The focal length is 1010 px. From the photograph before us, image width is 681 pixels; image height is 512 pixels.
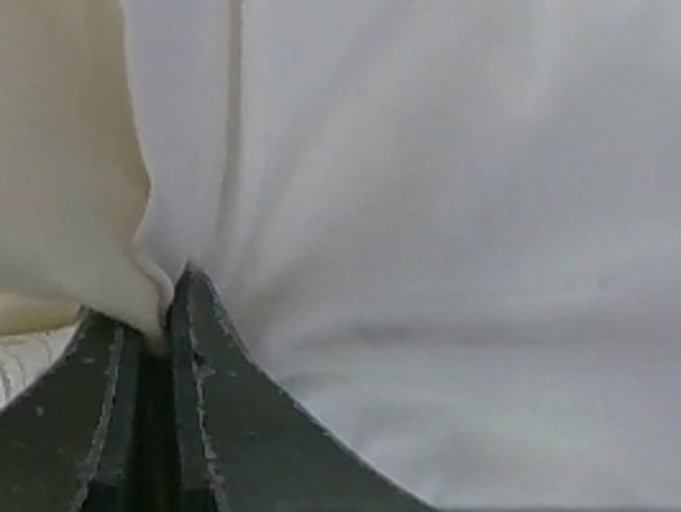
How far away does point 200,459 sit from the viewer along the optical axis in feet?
0.28

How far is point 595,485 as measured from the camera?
182 millimetres

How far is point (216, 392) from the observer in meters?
0.10

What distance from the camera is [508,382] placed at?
177mm
